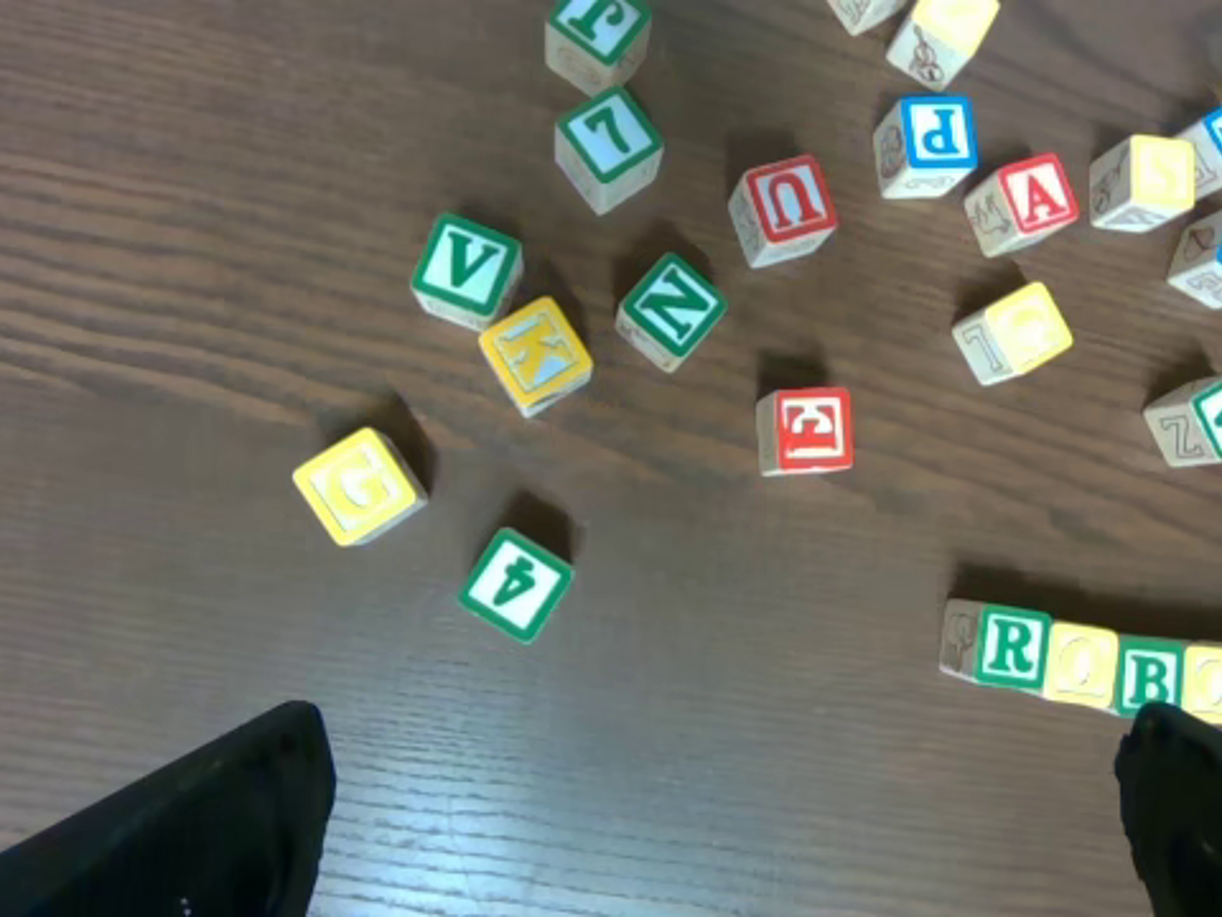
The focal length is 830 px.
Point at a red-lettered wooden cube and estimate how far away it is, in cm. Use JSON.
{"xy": [782, 215], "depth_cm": 31.4}
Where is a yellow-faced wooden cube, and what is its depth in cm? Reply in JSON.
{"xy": [1083, 648], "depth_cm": 32.3}
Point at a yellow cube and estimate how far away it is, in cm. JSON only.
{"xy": [360, 485], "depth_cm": 27.7}
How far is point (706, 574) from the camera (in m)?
0.328
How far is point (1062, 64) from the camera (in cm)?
37.8
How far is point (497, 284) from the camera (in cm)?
29.2
